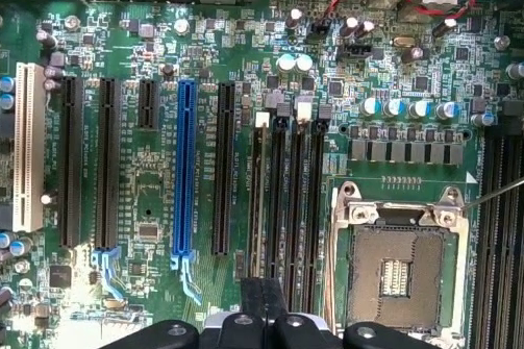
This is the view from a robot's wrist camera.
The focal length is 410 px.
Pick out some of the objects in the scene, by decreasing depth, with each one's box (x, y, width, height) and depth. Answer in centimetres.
cylindrical capacitor: [9, 236, 24, 21]; 21.3 cm
black PCIe slot: [211, 81, 24, 174]; 21.2 cm
blue PCIe slot: [171, 79, 30, 225]; 21.2 cm
cylindrical capacitor: [471, 113, 24, 14]; 21.1 cm
cylindrical capacitor: [382, 99, 22, 18]; 21.1 cm
cylindrical capacitor: [359, 97, 20, 20]; 21.1 cm
cylindrical capacitor: [408, 100, 23, 19]; 21.1 cm
cylindrical capacitor: [435, 101, 24, 19]; 21.0 cm
black PCIe slot: [95, 78, 26, 171]; 21.0 cm
black PCIe slot: [57, 77, 27, 171]; 21.0 cm
cylindrical capacitor: [401, 47, 23, 17]; 20.6 cm
cylindrical capacitor: [339, 17, 19, 21]; 20.5 cm
cylindrical capacitor: [35, 30, 22, 18]; 20.4 cm
cylindrical capacitor: [431, 19, 26, 20]; 20.4 cm
white PCI slot: [13, 63, 33, 169]; 20.2 cm

